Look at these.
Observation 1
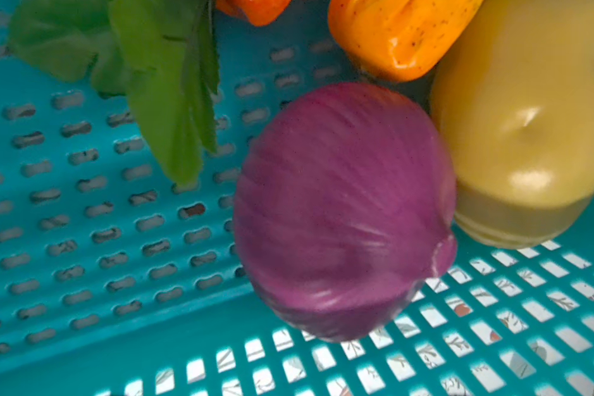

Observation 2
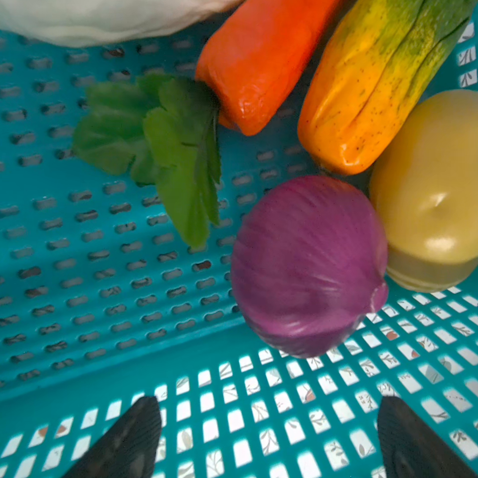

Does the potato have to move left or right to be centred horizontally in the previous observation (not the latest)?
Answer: left
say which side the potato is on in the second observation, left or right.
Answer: right
